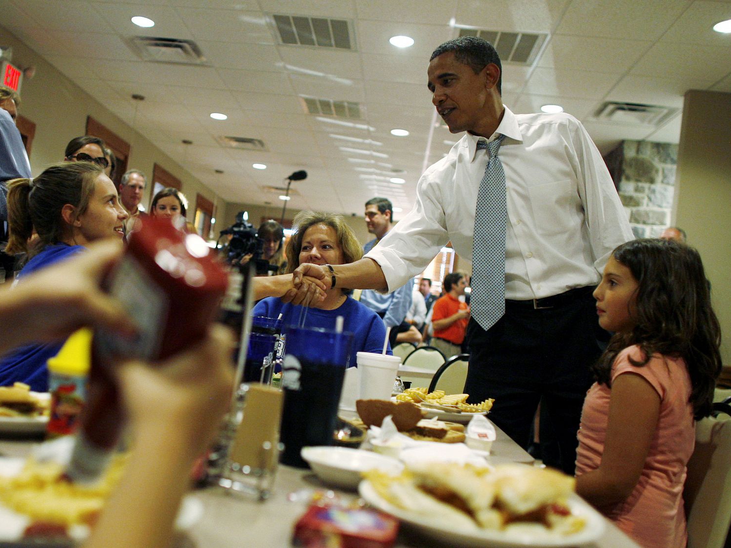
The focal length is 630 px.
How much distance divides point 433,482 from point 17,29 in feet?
18.9

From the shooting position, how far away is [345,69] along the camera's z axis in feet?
17.1

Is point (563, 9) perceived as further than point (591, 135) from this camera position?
No

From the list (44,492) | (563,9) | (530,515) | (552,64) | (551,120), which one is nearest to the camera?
(44,492)

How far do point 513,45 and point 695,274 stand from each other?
135 inches

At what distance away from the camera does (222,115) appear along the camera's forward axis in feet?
22.8

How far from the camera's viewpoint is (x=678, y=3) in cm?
371

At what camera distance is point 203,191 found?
1144 centimetres

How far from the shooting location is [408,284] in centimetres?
451

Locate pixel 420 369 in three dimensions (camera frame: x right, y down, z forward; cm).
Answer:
(27, 47, 314)

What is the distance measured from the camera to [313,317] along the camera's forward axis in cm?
223

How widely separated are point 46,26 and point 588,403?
521cm

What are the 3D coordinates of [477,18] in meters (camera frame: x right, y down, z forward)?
(0.73, -1.67, 4.15)

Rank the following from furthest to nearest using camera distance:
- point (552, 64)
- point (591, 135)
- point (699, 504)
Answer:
point (591, 135) > point (552, 64) > point (699, 504)

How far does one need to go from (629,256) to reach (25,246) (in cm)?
165

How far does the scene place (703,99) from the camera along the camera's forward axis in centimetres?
500

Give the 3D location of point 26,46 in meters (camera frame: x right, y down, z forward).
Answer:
(-2.90, -1.95, 5.39)

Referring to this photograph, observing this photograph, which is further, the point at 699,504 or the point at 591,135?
the point at 591,135

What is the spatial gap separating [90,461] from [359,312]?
1.83 m

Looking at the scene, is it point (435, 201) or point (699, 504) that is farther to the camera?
point (435, 201)

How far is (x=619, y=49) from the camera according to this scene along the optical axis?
14.3 ft

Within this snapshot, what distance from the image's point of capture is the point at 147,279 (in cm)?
37

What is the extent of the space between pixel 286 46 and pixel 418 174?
4.23 metres
